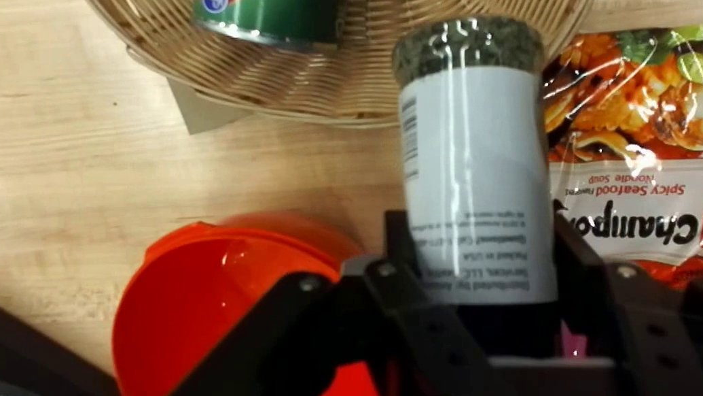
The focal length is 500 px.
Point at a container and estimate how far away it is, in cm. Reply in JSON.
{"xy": [474, 170], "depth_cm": 13.2}
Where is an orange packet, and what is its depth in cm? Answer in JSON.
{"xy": [663, 108], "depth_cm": 23.1}
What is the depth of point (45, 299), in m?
0.332
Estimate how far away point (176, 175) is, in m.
0.296
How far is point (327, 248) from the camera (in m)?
0.225
